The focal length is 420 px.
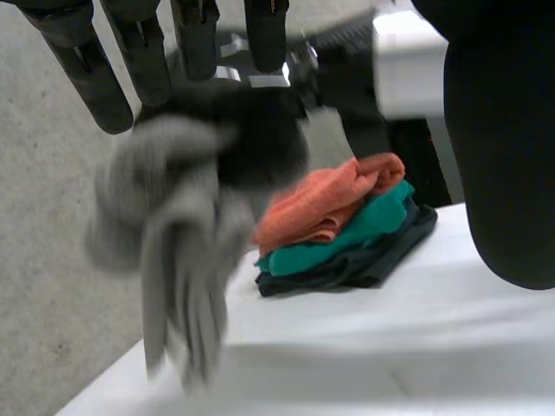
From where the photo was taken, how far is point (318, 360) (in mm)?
443

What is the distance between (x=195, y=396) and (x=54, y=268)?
0.331 metres

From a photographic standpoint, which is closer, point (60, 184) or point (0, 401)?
point (0, 401)

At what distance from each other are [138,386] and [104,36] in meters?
0.649

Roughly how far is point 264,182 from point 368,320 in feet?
0.871

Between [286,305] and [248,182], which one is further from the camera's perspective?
[286,305]

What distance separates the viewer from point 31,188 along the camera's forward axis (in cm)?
64.9

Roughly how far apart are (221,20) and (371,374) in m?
1.030

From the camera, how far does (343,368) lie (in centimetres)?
41.2

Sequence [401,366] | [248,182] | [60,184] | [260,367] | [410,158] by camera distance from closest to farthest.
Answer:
[248,182], [401,366], [260,367], [60,184], [410,158]

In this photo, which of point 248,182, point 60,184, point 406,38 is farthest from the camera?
point 60,184

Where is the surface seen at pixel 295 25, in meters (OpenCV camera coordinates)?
(0.061, -0.636, 1.477)

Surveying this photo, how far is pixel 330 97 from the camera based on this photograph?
0.267 metres

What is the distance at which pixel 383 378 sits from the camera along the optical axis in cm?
37.5

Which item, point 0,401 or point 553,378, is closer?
point 553,378

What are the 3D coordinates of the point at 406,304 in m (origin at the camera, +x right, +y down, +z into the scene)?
(0.147, 0.111, 0.474)

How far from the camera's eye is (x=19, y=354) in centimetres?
58.3

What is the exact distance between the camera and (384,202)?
21.36 inches

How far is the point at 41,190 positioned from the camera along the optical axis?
66.0cm

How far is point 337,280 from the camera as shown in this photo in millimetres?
565

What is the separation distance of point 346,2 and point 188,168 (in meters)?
1.860

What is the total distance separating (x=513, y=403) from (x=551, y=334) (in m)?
0.082

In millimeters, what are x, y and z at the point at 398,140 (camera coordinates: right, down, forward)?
(539, -301, 1876)
